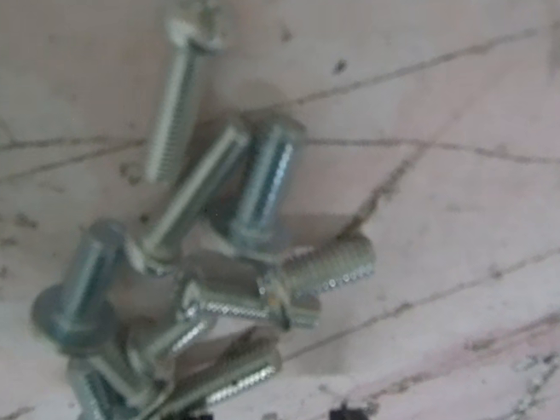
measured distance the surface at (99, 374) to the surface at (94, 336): 8 mm.
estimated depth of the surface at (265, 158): 68 mm.
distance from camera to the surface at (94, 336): 89 mm.
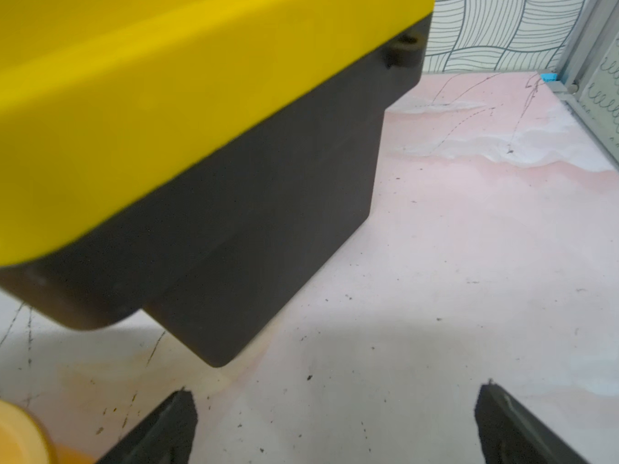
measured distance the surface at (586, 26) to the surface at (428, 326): 419 mm.
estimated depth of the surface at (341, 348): 178 mm.
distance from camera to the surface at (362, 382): 166 mm.
